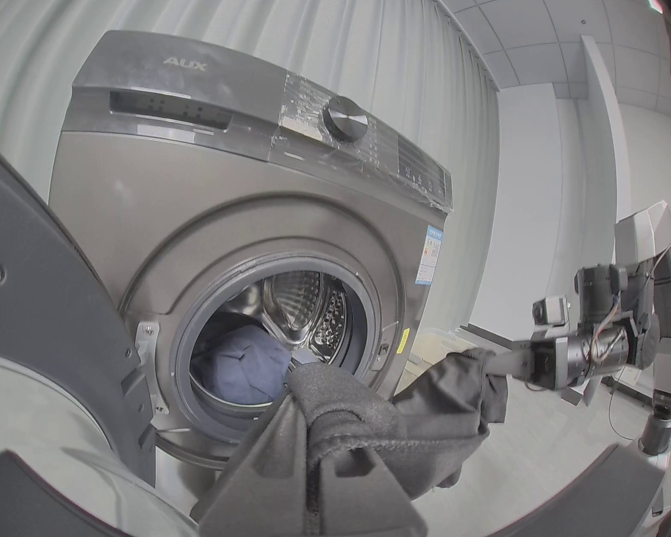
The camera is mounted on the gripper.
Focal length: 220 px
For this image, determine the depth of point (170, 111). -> 5.6 inches.
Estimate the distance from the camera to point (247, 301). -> 20.5 inches.
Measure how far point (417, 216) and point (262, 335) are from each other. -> 16.9 inches.
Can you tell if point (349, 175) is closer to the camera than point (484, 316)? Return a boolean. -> True
